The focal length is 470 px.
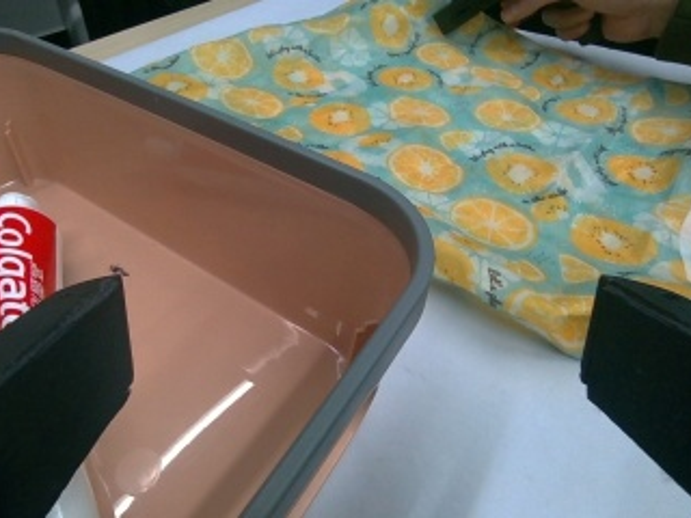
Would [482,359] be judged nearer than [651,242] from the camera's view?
Yes

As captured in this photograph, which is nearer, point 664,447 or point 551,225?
point 664,447

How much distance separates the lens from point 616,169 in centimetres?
33.6

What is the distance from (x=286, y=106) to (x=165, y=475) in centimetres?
27.3

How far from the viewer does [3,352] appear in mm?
58

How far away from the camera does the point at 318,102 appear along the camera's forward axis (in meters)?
0.364

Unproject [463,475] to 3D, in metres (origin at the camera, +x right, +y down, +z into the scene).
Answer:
(0.044, 0.082, 0.179)

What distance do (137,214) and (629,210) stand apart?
29.6 cm

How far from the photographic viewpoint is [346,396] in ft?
0.328

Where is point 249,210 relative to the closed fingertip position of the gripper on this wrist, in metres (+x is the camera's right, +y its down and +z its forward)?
(-0.042, -0.028, 0.081)

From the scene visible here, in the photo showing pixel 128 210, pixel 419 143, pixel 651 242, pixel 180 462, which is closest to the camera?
pixel 180 462

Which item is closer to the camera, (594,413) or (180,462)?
(180,462)

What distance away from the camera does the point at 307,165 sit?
0.546ft

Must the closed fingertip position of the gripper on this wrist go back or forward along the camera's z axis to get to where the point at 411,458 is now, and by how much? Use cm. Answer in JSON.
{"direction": "forward", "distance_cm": 6.7}

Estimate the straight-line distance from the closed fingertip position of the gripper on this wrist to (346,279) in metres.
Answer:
0.072

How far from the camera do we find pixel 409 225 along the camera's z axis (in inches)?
5.77

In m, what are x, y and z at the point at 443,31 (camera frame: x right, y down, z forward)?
(0.093, -0.219, 0.455)

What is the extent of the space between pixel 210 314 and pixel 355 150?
0.164 metres

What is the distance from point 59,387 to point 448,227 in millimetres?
233

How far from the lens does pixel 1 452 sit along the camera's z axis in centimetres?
5.3

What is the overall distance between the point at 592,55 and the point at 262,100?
13.40 inches

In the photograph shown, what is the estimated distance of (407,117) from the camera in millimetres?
365

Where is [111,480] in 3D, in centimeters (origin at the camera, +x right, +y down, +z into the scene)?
(-8.5, 8.0, 16.3)

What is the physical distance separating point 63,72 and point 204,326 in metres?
0.139

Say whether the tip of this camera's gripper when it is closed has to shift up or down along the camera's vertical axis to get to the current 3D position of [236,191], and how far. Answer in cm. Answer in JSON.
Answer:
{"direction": "up", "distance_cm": 3.6}

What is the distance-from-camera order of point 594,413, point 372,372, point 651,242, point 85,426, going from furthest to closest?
point 651,242
point 594,413
point 372,372
point 85,426

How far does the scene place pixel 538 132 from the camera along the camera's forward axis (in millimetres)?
366
